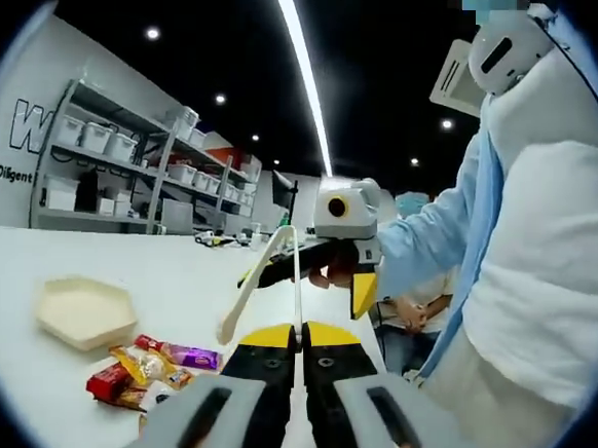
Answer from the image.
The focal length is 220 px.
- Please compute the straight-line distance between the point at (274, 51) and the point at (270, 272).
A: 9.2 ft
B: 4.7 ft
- A: 9.2 ft
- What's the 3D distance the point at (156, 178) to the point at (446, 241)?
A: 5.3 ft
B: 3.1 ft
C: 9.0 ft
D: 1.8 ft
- C: 9.0 ft
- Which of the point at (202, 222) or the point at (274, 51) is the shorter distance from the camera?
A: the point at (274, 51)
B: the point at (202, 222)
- A: the point at (274, 51)
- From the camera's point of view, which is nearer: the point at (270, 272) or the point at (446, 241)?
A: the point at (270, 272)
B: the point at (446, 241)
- A: the point at (270, 272)
